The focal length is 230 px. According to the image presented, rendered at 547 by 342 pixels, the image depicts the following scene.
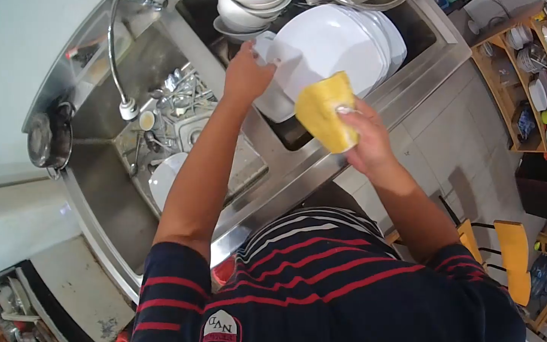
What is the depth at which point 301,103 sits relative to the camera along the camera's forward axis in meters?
0.32

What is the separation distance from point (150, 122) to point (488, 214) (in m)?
2.42

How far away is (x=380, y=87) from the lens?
0.44m

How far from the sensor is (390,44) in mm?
493

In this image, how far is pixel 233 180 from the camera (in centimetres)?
77.7

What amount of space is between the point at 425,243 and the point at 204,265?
35.2cm

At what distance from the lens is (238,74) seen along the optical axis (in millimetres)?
349

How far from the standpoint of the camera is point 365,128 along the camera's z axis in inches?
11.09

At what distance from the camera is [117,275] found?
0.51 m

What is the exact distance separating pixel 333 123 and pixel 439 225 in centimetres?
24.8

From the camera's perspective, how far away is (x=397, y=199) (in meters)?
0.32

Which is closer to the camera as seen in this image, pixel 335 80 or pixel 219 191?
pixel 335 80

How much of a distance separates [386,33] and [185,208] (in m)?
0.62

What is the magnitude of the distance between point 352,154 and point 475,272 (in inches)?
9.86

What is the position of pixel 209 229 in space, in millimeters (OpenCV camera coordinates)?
(-100, 90, 344)

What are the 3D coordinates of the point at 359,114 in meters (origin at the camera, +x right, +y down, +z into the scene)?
(0.110, -0.072, 0.280)

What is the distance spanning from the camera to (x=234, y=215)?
1.568ft

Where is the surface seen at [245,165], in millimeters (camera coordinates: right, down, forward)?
(-93, -17, 763)

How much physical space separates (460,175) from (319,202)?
1371 mm
